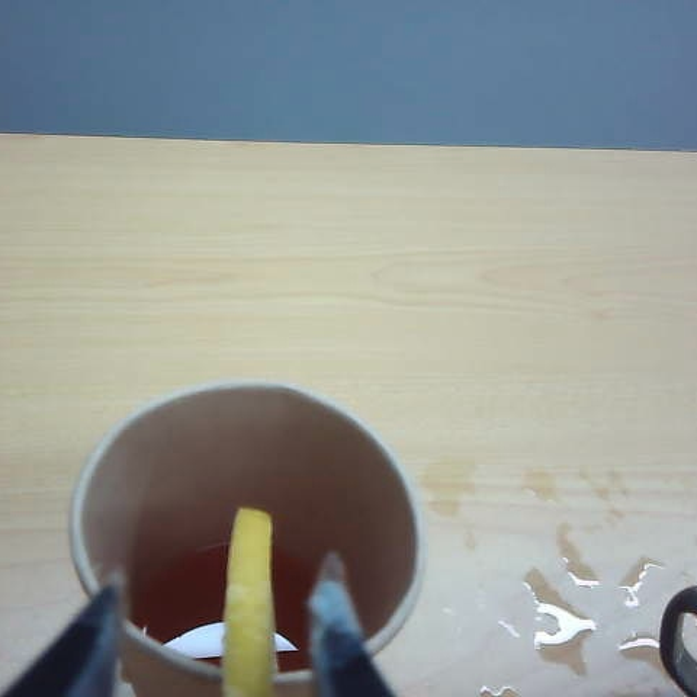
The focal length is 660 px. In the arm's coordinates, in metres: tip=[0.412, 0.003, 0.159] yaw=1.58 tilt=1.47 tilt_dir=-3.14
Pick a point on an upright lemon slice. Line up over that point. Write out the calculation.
Upright lemon slice: at (249, 601)
Where the gripper would land: (213, 614)
Offset right in the image: about 0.005 m
Offset up in the image: about 0.000 m
Image right, in the arm's axes = (cos(yaw), sin(yaw)) = (cos(1.58), sin(1.58)) = (-0.009, 1.000)
Image up, in the arm's axes = (-sin(yaw), cos(yaw)) = (-1.000, -0.009)
Move = offset right * image right + offset up * image up = 0.005 * (-0.009, 1.000) + 0.000 * (-1.000, -0.009) = (0.000, 0.005) m
Target = tip + move = (0.412, 0.003) + (0.000, 0.005) = (0.412, 0.008) m
Length of the move = sqrt(0.000^2 + 0.005^2) = 0.005 m
Lined up to begin with (within 0.02 m)? 0.005 < 0.02, so yes
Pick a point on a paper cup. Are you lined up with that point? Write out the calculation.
Paper cup: at (244, 437)
Where the gripper would land: (213, 614)
Offset right in the image: about 0.001 m
Offset up in the image: about 0.073 m
Image right, in the arm's axes = (cos(yaw), sin(yaw)) = (cos(1.58), sin(1.58)) = (-0.009, 1.000)
Image up, in the arm's axes = (-sin(yaw), cos(yaw)) = (-1.000, -0.009)
Move = offset right * image right + offset up * image up = 0.001 * (-0.009, 1.000) + 0.073 * (-1.000, -0.009) = (-0.073, 0.000) m
Target = tip + move = (0.412, 0.003) + (-0.073, 0.000) = (0.339, 0.003) m
Length of the move = sqrt((-0.073)^2 + 0.000^2) = 0.073 m
Lined up (within 0.02 m)? 0.073 >= 0.02, so no
